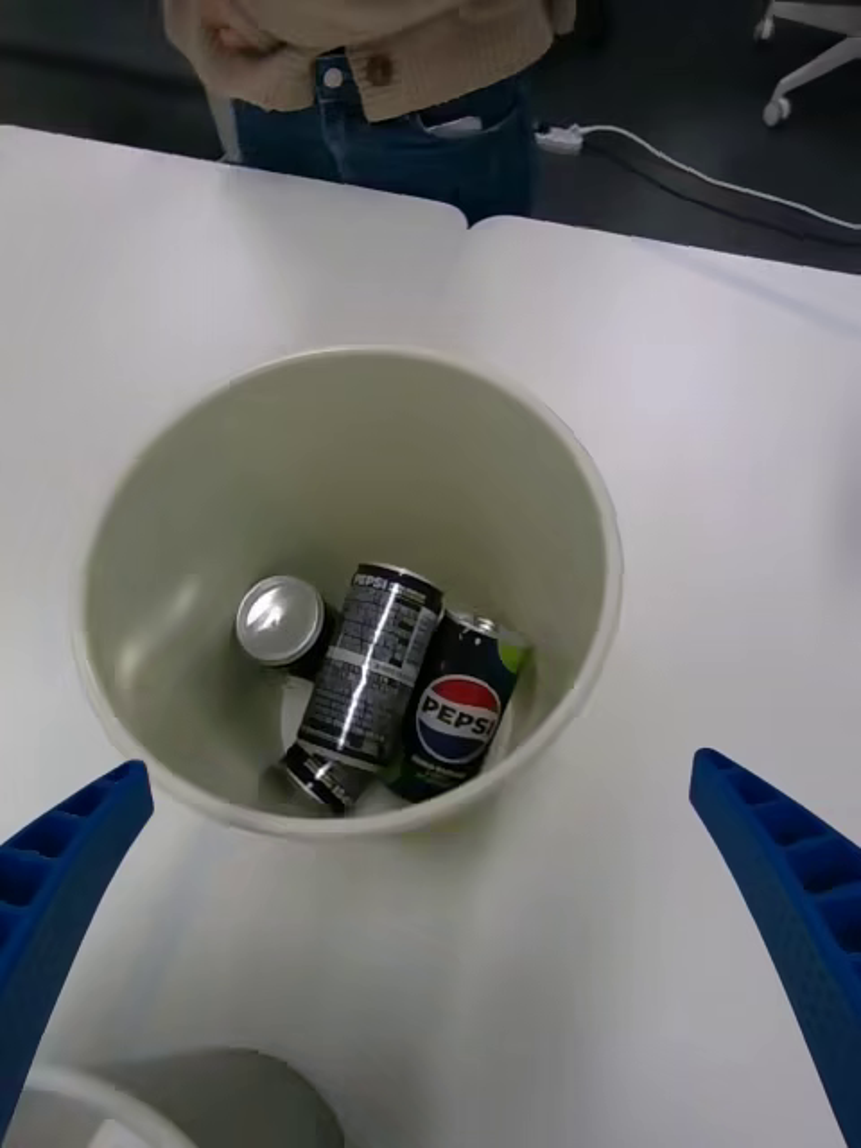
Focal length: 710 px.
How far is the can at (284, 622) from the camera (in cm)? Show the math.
True span ~ 5.1 cm
Opposite edges: (270, 667), (299, 578)
Span in pixels = sqrt((299 - 270)**2 + (667 - 578)**2) = 94 px
Distance from the camera = focal length * true span / span in pixels = 710 * 5.1 / 94 = 38.5 cm
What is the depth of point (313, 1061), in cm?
38.3
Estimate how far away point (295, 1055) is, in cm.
38.5
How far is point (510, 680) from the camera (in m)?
0.36
